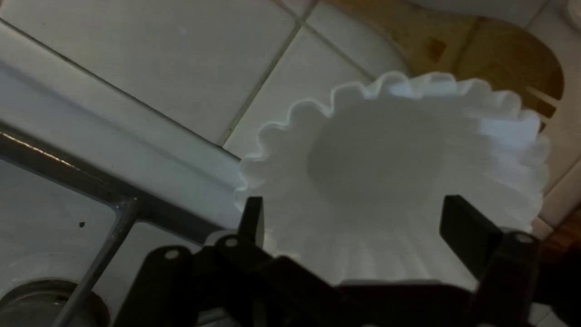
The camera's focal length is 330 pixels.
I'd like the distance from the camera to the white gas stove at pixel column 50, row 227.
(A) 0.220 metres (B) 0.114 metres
A
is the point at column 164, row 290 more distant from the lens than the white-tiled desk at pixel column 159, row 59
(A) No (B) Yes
A
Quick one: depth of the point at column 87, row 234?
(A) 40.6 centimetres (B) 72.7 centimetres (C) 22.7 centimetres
C
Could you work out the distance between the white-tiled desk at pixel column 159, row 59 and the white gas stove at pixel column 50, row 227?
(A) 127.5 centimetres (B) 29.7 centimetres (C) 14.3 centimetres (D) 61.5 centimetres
C
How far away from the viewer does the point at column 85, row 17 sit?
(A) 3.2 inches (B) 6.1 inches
B
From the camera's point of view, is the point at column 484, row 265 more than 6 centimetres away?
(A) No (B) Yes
B
